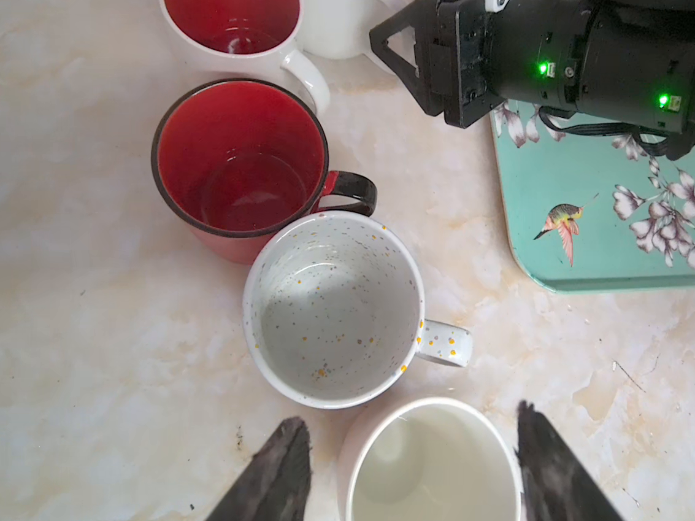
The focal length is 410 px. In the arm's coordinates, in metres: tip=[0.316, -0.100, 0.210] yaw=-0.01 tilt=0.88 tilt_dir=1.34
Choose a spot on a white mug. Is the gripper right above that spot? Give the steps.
White mug: at (340, 328)
Spot straight below the gripper: (332, 407)
Offset right in the picture ≈ 0.002 m
Offset up in the picture ≈ 0.047 m
Picture right, in the arm's axes = (cos(yaw), sin(yaw)) = (cos(-0.01), sin(-0.01)) = (1.000, -0.010)
Picture up, in the arm's axes = (-sin(yaw), cos(yaw)) = (0.010, 1.000)
Move = offset right · picture right + offset up · picture up = 0.002 · (1.000, -0.010) + 0.047 · (0.010, 1.000) = (0.002, 0.047) m
Target = tip + move = (0.316, -0.100) + (0.002, 0.047) = (0.318, -0.053) m
Distance to move = √(0.002² + 0.047²) = 0.047 m
Lined up (within 0.02 m)? 0.047 ≥ 0.02, so no
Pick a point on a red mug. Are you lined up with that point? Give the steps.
Red mug: at (238, 152)
Spot straight below the gripper: (332, 407)
Offset right in the picture ≈ -0.079 m
Offset up in the picture ≈ 0.155 m
Picture right, in the arm's axes = (cos(yaw), sin(yaw)) = (cos(-0.01), sin(-0.01)) = (1.000, -0.010)
Picture up, in the arm's axes = (-sin(yaw), cos(yaw)) = (0.010, 1.000)
Move = offset right · picture right + offset up · picture up = -0.079 · (1.000, -0.010) + 0.155 · (0.010, 1.000) = (-0.077, 0.156) m
Target = tip + move = (0.316, -0.100) + (-0.077, 0.156) = (0.239, 0.056) m
Distance to move = √((-0.077)² + 0.156²) = 0.174 m
Lined up (within 0.02 m)? 0.174 ≥ 0.02, so no
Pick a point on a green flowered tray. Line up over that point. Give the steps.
Green flowered tray: at (618, 218)
Spot straight below the gripper: (332, 407)
Offset right in the picture ≈ 0.251 m
Offset up in the picture ≈ 0.148 m
Picture right, in the arm's axes = (cos(yaw), sin(yaw)) = (cos(-0.01), sin(-0.01)) = (1.000, -0.010)
Picture up, in the arm's axes = (-sin(yaw), cos(yaw)) = (0.010, 1.000)
Move = offset right · picture right + offset up · picture up = 0.251 · (1.000, -0.010) + 0.148 · (0.010, 1.000) = (0.252, 0.145) m
Target = tip + move = (0.316, -0.100) + (0.252, 0.145) = (0.568, 0.045) m
Distance to move = √(0.252² + 0.145²) = 0.291 m
Lined up before moving (within 0.02 m)? 0.291 ≥ 0.02, so no
